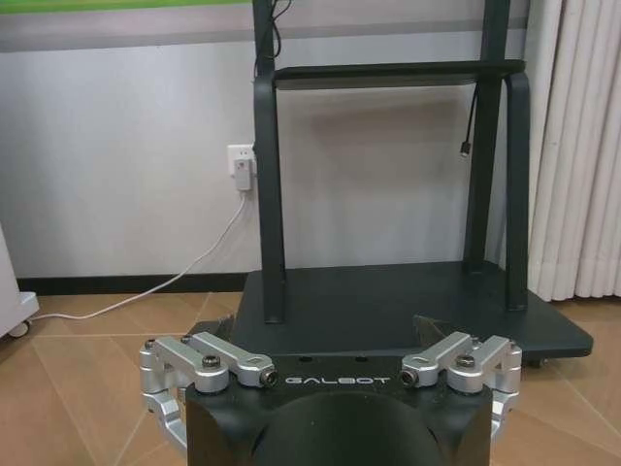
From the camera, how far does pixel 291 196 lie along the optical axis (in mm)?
1064

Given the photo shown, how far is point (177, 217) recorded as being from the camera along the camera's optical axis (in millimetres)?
1091

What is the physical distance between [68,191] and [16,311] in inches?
13.95

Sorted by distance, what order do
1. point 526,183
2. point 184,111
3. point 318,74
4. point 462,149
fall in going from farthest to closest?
point 184,111, point 462,149, point 526,183, point 318,74

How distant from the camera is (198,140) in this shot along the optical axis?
1.025 metres

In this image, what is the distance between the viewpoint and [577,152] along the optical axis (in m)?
0.872

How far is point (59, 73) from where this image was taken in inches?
38.51

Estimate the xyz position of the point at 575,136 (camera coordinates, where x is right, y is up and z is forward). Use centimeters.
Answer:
(61.8, 22.6, 86.2)

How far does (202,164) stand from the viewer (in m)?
1.044

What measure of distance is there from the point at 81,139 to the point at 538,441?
1222 millimetres

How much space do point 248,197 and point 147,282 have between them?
0.414 m

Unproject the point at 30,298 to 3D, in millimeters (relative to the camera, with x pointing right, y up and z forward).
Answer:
(-680, -157, 932)

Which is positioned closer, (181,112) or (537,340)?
(537,340)

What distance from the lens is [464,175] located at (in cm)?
104.0

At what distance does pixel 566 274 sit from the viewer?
0.951m

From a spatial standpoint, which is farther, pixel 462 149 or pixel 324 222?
pixel 324 222

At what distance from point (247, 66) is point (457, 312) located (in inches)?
30.60

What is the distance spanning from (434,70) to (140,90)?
73.5 centimetres

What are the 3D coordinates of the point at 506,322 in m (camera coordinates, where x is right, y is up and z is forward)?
(0.409, -0.178, 0.767)

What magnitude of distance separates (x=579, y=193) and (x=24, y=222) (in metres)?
1.491

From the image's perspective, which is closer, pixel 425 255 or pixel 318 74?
pixel 318 74

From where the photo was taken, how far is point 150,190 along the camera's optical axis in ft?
3.505

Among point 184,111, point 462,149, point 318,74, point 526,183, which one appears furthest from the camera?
point 184,111
